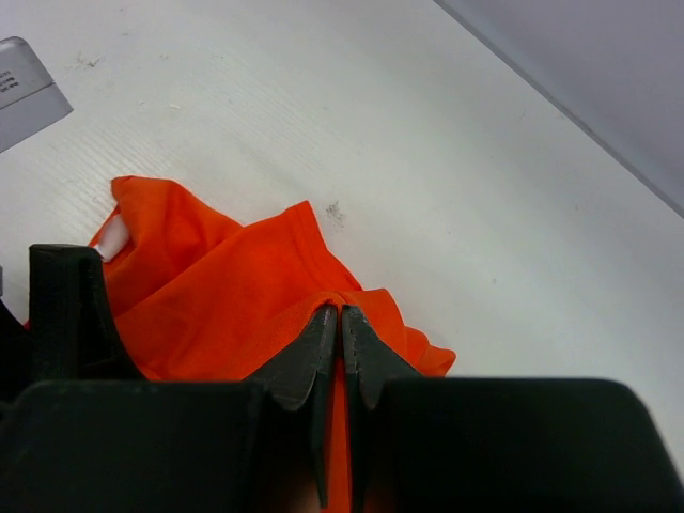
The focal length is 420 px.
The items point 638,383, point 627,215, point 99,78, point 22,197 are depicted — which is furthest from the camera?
point 627,215

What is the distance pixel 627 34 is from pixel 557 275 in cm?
23.0

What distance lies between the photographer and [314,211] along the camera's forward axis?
0.30 meters

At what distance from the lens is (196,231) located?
256mm

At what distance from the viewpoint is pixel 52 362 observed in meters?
0.12

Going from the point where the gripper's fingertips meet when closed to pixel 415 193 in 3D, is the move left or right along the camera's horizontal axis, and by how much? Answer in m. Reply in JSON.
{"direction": "right", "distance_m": 0.061}

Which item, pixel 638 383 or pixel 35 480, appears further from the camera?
pixel 638 383

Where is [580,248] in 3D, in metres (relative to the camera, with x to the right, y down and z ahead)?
(0.219, -0.006, 0.378)

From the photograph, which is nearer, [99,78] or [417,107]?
[99,78]

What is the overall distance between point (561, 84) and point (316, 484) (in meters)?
0.49

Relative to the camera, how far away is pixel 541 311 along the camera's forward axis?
343mm

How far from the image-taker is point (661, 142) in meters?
0.44

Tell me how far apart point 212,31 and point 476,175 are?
0.24 metres

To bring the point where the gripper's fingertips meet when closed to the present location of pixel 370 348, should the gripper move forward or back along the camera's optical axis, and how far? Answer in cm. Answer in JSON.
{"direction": "back", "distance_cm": 5.0}

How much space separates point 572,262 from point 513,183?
8.7 centimetres

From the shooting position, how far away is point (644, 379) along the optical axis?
358 mm

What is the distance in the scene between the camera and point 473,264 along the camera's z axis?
0.33m

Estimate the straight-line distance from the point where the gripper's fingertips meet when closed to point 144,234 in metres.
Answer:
0.15

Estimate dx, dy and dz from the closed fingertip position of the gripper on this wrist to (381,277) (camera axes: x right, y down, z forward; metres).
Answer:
(0.031, -0.005, 0.155)

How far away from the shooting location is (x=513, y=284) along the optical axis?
0.34 metres

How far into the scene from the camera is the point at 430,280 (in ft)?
1.04

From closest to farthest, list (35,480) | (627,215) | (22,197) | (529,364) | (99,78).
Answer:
(35,480) < (22,197) < (99,78) < (529,364) < (627,215)

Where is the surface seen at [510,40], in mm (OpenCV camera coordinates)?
(180, -225, 437)

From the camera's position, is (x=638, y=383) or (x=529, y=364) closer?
(x=529, y=364)

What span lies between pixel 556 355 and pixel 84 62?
407 mm

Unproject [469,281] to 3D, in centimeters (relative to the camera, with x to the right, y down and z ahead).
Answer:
(10.2, 2.1, 32.8)

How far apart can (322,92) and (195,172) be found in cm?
12.4
